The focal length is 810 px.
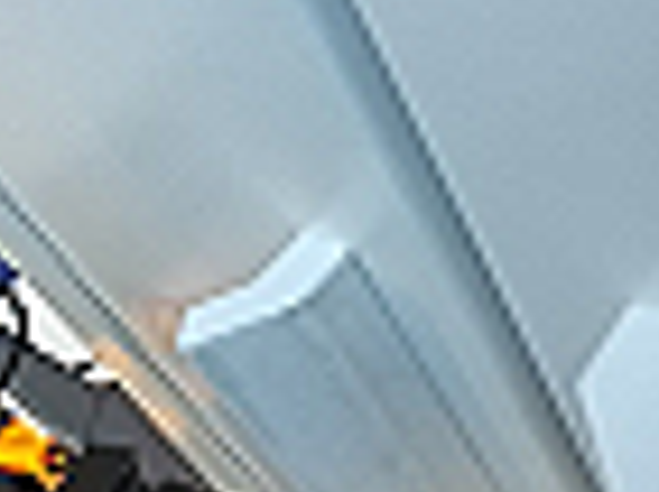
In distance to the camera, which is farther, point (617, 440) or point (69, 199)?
point (69, 199)

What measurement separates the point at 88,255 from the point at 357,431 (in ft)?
0.726

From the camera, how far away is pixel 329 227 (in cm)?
15.0

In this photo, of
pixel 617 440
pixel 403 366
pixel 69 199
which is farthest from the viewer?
pixel 69 199

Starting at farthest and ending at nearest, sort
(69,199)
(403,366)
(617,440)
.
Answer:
(69,199)
(403,366)
(617,440)

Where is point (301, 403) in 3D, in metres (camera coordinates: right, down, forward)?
(-0.005, 0.029, 0.150)

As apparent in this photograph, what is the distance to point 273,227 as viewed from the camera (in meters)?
0.173

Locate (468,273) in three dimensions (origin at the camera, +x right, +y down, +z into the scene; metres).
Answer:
(0.023, 0.004, 0.130)

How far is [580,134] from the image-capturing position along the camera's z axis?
9.0cm

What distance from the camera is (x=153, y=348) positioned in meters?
0.394

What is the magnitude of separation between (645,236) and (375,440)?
79mm

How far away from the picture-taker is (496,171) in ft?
0.346

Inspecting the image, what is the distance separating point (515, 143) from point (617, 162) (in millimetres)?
14

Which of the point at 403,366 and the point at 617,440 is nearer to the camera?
the point at 617,440

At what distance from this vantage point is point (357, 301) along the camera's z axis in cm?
14.4

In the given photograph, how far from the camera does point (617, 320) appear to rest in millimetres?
110

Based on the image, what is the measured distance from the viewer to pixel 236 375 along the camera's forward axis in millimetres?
147

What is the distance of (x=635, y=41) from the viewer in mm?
76

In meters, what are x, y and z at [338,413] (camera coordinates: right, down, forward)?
(0.002, 0.031, 0.153)

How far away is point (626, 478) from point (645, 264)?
0.086 ft

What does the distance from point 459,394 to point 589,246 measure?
58mm

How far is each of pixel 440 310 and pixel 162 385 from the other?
0.327 metres
